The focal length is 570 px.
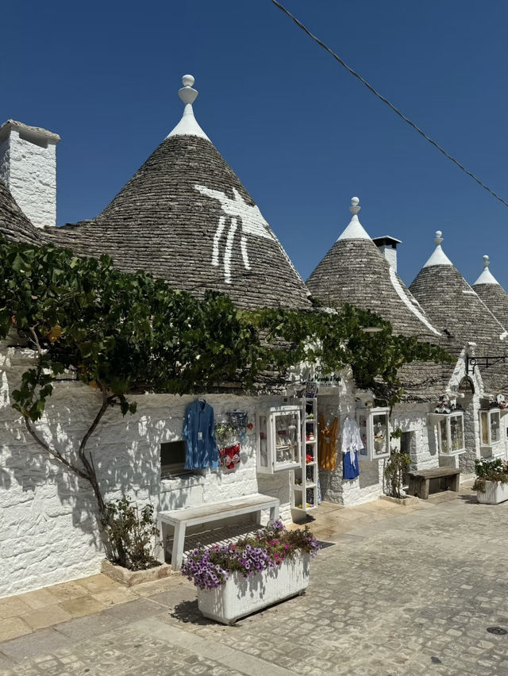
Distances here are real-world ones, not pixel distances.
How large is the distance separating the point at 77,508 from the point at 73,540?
365 millimetres

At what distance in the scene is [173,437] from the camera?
25.5 feet

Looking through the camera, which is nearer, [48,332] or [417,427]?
[48,332]

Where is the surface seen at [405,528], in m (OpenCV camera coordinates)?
(2.56, 3.23, 9.59)

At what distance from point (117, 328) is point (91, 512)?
2.32 metres

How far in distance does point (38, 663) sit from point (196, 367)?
3708 mm

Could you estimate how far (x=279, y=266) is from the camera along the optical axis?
11.5 meters

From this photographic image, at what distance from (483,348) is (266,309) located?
424 inches

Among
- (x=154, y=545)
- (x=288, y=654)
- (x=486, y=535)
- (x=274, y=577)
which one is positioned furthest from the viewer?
(x=486, y=535)

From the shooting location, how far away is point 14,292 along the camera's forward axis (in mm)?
5512

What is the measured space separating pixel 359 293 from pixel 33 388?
411 inches

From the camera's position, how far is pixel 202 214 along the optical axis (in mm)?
11398

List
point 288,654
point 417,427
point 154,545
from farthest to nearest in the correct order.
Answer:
point 417,427 → point 154,545 → point 288,654

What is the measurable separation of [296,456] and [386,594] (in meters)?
3.21

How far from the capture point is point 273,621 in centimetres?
554

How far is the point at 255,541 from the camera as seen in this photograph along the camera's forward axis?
19.2 ft

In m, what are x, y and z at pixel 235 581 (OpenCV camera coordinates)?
(-0.18, 2.34, 5.43)

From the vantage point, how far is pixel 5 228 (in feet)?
23.4

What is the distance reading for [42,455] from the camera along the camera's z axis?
251 inches

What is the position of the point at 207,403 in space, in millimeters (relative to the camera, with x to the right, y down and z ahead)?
(-676, 954, 8250)

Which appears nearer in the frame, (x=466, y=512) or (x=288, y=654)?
(x=288, y=654)

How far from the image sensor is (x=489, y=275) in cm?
2330
